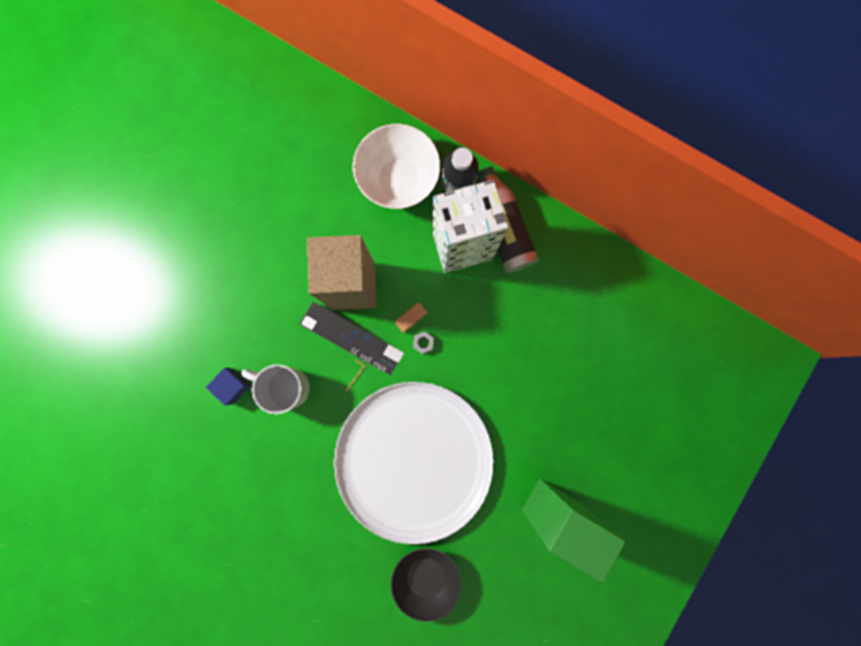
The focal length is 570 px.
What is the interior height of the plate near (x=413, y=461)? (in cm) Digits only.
1.7
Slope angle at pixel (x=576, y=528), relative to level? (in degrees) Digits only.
0
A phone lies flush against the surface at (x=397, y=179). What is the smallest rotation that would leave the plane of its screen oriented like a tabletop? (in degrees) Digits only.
0
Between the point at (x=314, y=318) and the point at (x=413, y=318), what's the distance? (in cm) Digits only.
16.5
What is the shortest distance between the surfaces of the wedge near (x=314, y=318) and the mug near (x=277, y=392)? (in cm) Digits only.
6.8
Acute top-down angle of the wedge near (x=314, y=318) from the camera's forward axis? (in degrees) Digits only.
58
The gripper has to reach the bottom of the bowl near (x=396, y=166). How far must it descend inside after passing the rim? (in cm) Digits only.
6.0
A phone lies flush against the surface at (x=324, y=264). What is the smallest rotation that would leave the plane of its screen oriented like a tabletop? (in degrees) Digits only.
0
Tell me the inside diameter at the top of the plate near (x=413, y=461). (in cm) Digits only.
25.7
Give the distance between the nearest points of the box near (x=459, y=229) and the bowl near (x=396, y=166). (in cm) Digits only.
4.5
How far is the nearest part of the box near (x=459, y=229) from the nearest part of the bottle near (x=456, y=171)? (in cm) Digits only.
4.3
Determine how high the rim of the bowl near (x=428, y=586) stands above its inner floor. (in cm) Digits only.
3.0
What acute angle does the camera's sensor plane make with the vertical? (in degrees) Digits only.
85
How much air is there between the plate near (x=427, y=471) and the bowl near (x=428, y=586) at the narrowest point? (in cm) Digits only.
0.9
